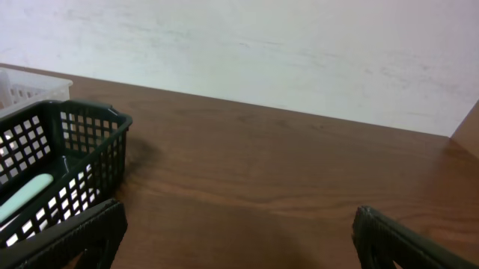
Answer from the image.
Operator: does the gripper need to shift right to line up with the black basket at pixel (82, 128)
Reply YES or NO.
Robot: NO.
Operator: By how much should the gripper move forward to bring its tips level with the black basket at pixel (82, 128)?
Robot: 24.3cm.
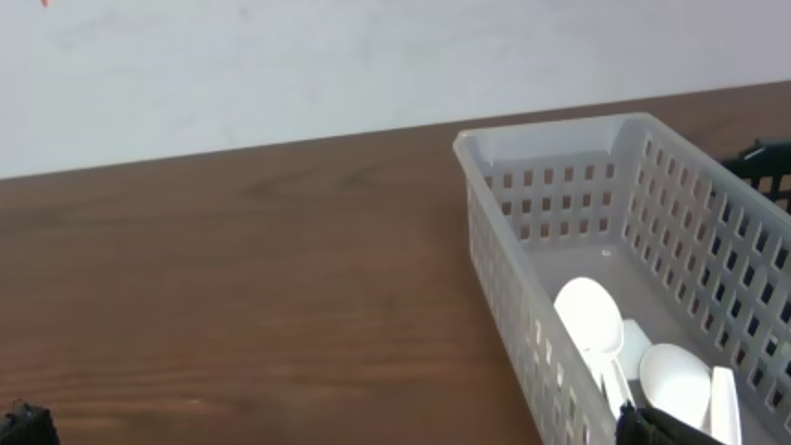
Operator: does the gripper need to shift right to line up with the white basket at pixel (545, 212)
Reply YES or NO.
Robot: YES.
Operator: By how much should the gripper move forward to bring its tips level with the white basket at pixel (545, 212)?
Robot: 29.5cm.
